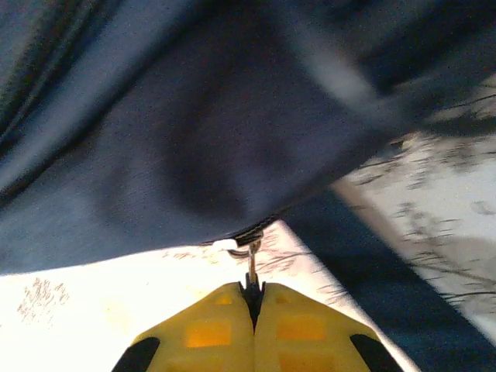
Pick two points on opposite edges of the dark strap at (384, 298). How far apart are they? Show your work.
Real size ≈ 2.3 cm
Edges: (369, 316), (412, 270)
Apparent size = √((412 − 369)² + (316 − 270)²) = 63 px
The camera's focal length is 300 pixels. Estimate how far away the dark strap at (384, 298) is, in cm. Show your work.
Depth = focal length × real size / apparent size = 300 × 2.3 / 63 = 11.0 cm
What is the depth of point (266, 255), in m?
0.125
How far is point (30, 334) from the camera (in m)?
0.194
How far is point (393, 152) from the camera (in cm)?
10.5
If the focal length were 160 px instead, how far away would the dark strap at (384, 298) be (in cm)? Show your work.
Depth = focal length × real size / apparent size = 160 × 2.3 / 63 = 5.8 cm
